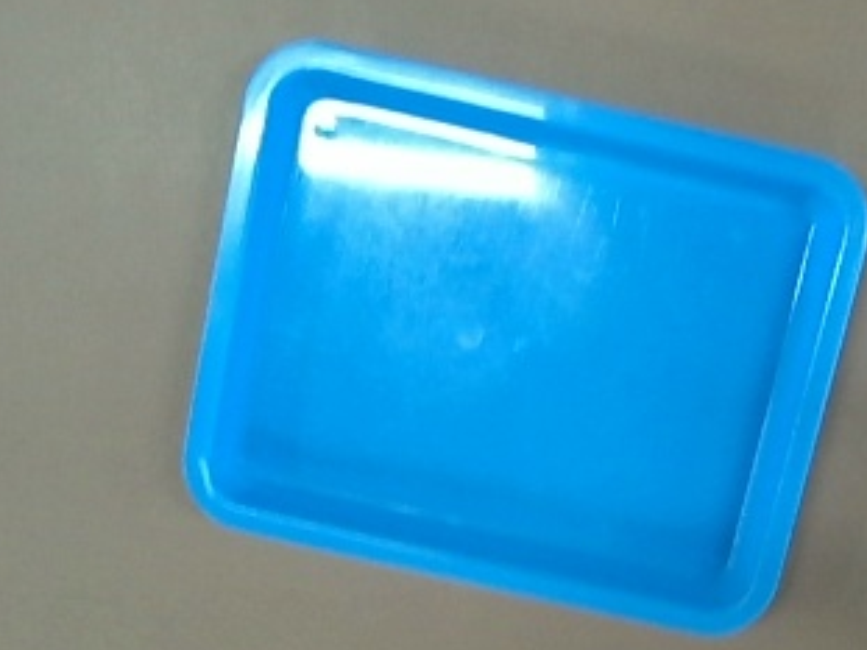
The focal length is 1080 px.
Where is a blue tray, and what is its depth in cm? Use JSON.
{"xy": [525, 344], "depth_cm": 60.2}
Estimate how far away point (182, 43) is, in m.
0.581
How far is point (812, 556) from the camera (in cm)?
62.0
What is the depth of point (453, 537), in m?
0.607
